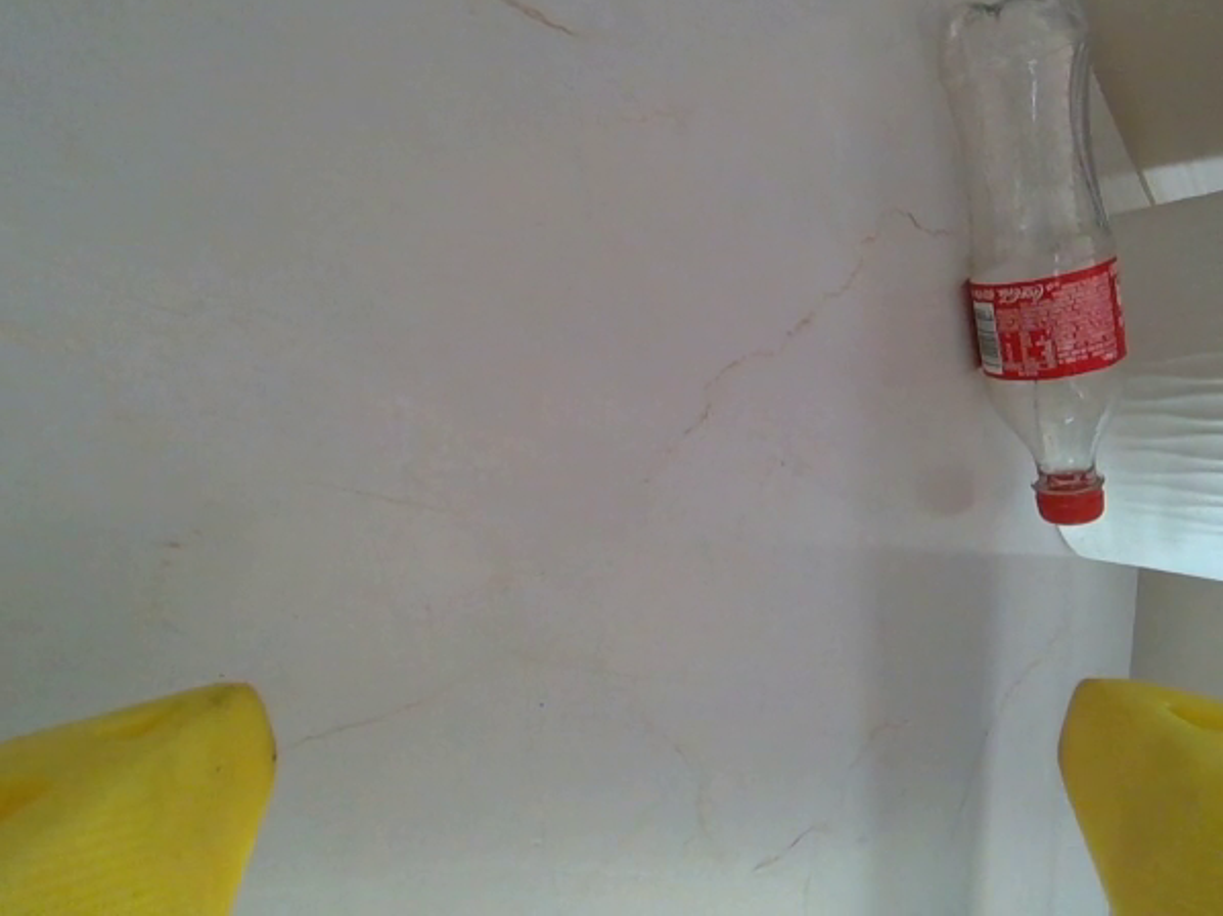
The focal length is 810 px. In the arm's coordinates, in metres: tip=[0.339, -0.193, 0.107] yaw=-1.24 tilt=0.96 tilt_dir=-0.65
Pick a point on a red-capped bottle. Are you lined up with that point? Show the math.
Red-capped bottle: at (1046, 322)
Where the gripper would land if it went straight down: (307, 619)
Offset right in the picture ≈ 0.284 m
Offset up in the picture ≈ 0.080 m
Picture right, in the arm's axes = (cos(yaw), sin(yaw)) = (cos(-1.24), sin(-1.24)) = (0.325, -0.946)
Picture up, in the arm's axes = (-sin(yaw), cos(yaw)) = (0.946, 0.325)
Move = offset right × picture right + offset up × picture up = 0.284 × (0.325, -0.946) + 0.080 × (0.946, 0.325) = (0.168, -0.243) m
New position = tip + move = (0.339, -0.193) + (0.168, -0.243) = (0.507, -0.436) m
Distance to move = √(0.168² + (-0.243)²) = 0.295 m
Lined up (within 0.02 m)? 0.295 ≥ 0.02, so no
